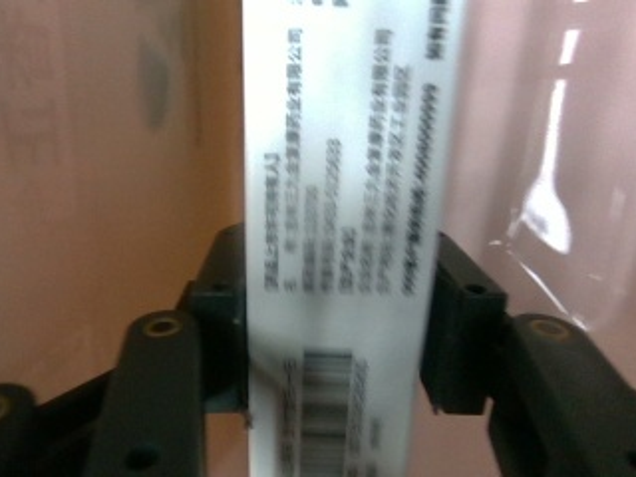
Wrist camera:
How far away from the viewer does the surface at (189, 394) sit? 57mm.
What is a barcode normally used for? It is scanned to identify a product.
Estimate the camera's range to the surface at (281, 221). 70mm.
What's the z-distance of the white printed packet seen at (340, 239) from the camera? 71mm.
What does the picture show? A blurry close-up shows a white box printed with Chinese text and a barcode between two black gripper fingers, with brown and pinkish surfaces behind it.
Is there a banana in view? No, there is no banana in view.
